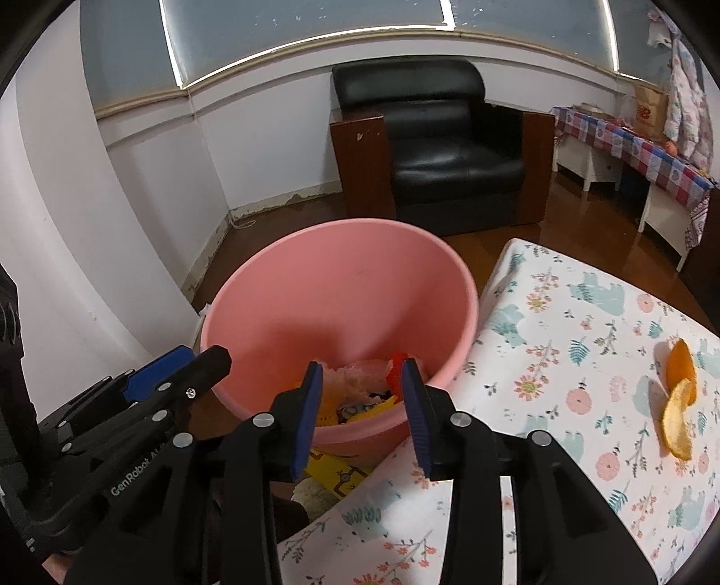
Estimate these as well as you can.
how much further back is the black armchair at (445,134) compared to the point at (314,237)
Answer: 0.855 meters.
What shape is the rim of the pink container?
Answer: Round, like a circle
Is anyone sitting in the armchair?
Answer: No, the armchair is empty.
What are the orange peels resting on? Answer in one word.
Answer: Tablecloth
